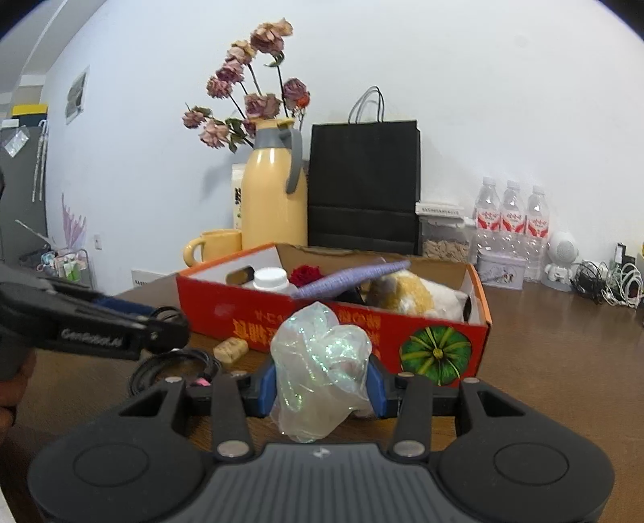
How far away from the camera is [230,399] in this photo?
0.077 m

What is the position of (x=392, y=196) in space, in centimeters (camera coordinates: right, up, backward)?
(14.7, 19.8, -60.0)

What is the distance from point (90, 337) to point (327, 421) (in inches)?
4.29

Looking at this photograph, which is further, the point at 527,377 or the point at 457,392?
the point at 527,377

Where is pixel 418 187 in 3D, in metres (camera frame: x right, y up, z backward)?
(0.205, 0.219, -0.589)

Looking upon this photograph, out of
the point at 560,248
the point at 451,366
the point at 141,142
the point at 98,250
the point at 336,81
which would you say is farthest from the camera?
the point at 98,250

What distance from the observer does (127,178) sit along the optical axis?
108.1 centimetres

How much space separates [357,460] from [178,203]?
1.141 metres

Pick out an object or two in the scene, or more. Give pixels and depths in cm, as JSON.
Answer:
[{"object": "crumpled iridescent plastic bag", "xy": [318, 362], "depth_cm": 12.2}]

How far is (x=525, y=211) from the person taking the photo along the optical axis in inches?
22.11

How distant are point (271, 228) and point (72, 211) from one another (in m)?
1.821

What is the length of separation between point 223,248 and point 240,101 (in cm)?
54.1

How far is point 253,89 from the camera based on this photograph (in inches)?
29.66

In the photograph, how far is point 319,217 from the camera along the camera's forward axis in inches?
26.85

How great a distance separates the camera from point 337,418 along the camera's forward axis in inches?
4.78

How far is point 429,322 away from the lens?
22.0cm

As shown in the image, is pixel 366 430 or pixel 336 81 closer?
pixel 366 430

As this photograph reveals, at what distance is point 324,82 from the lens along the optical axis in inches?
26.53
